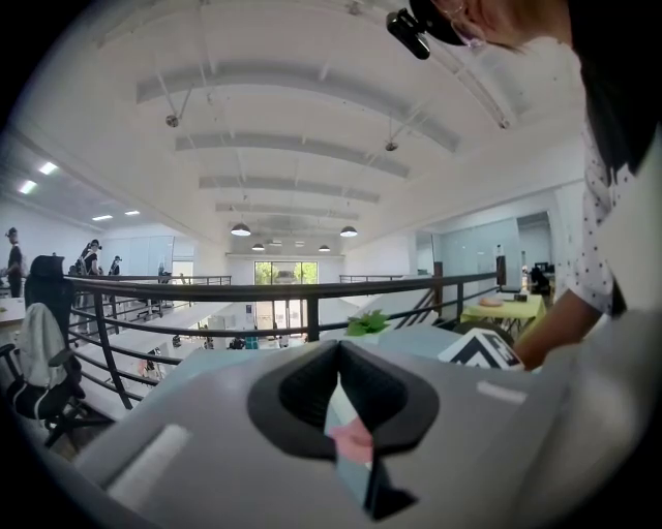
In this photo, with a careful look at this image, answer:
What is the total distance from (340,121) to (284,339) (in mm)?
7394

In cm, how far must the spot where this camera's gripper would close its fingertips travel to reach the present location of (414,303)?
332.2

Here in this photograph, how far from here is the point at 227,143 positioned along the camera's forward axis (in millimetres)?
2349

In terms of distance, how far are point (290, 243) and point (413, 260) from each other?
4.663 meters

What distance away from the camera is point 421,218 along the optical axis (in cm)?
386.9

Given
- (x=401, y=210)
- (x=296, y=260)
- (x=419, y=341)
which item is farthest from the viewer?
(x=296, y=260)

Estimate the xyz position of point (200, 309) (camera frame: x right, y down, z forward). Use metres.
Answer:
(-4.139, 1.372, 3.811)

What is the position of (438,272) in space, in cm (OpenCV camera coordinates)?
(236.3, 17.3, 323.6)

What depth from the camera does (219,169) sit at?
3220 millimetres

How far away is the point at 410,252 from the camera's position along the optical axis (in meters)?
4.375

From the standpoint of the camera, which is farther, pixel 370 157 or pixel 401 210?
pixel 401 210

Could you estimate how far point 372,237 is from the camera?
5.728 m

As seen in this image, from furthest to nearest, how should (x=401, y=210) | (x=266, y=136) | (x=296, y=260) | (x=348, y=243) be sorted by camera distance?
1. (x=348, y=243)
2. (x=296, y=260)
3. (x=401, y=210)
4. (x=266, y=136)

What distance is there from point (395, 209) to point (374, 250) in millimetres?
1658

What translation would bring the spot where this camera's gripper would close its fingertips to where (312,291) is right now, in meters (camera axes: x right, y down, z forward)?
(-0.121, 0.083, 0.659)

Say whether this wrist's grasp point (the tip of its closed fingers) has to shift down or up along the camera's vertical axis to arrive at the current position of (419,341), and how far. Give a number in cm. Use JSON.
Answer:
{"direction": "down", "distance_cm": 32.5}

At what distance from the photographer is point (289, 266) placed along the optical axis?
20.039ft

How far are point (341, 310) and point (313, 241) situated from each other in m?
3.602

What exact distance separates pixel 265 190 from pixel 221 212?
2244 millimetres

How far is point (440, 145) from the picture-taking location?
2287 millimetres

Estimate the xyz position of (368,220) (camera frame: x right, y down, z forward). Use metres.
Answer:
(1.321, -1.763, 6.022)

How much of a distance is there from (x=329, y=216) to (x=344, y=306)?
14.025 ft

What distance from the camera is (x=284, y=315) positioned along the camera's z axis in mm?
7551

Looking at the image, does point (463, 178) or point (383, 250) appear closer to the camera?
point (463, 178)

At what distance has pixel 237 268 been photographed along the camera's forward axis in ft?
19.506

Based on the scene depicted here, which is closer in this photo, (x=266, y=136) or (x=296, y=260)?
(x=266, y=136)

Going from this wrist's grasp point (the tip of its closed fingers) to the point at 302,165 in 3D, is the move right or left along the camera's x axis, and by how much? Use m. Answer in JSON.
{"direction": "left", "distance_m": 0.847}
